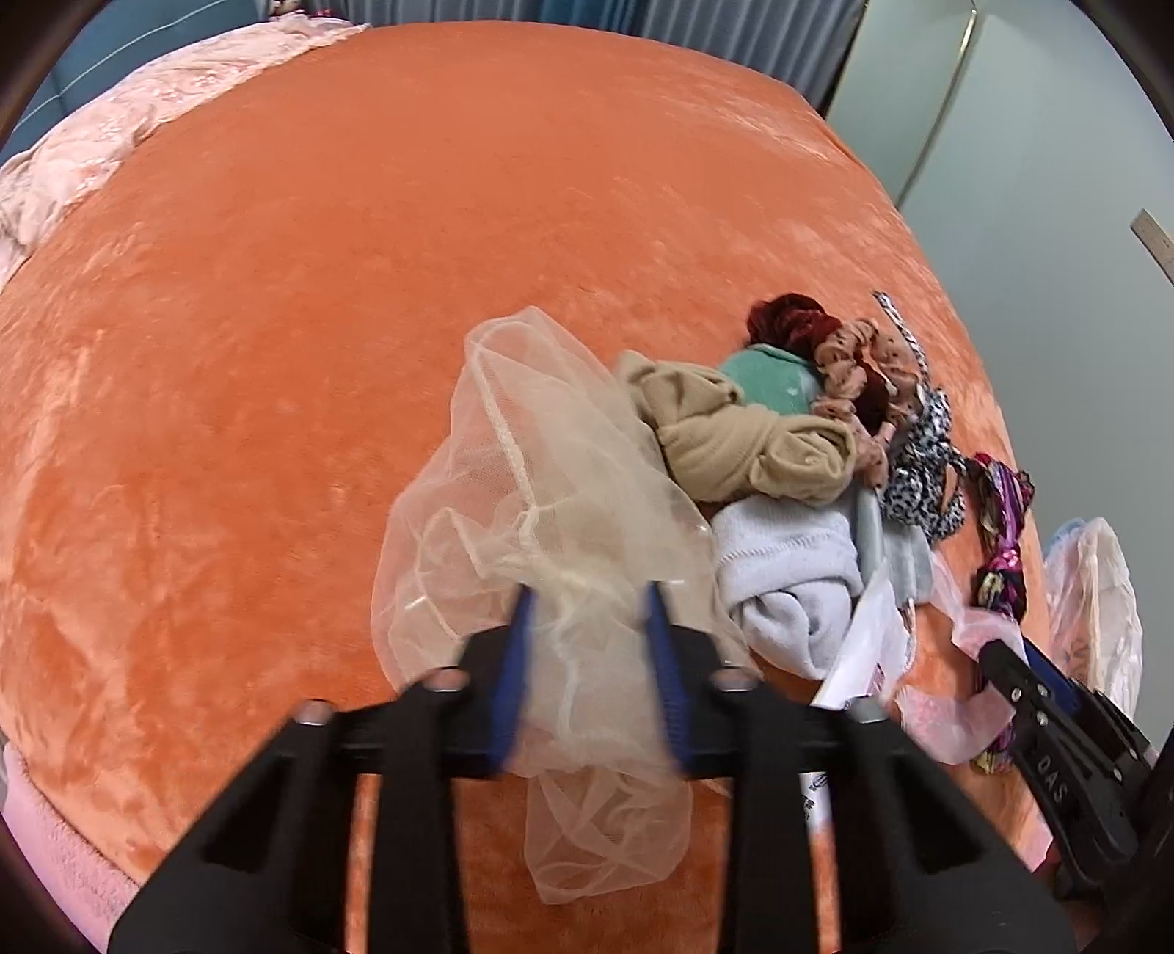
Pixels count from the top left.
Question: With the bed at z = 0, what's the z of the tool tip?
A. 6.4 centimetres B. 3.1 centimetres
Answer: B.

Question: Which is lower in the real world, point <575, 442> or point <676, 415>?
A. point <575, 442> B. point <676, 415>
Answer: B.

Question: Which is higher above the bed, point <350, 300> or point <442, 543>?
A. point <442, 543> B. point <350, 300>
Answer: A.

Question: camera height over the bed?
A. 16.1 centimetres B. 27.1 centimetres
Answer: A.

